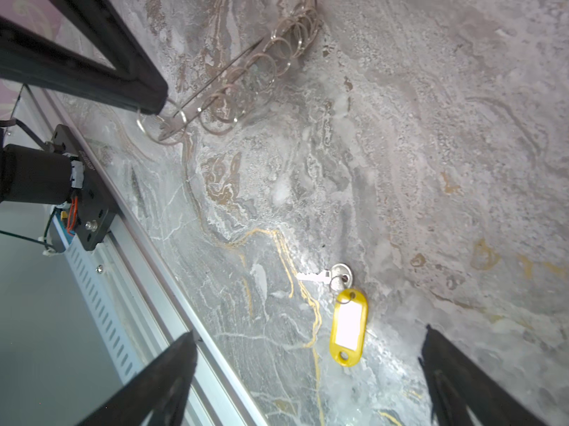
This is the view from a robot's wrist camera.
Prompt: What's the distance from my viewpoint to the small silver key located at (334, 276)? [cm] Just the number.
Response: 17.0

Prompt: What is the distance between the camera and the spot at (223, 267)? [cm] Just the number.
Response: 22.3

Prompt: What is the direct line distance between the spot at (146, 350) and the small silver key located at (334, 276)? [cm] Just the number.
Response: 22.1

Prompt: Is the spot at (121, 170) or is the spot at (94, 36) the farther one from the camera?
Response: spot at (121, 170)

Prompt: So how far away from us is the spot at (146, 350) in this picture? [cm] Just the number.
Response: 26.7

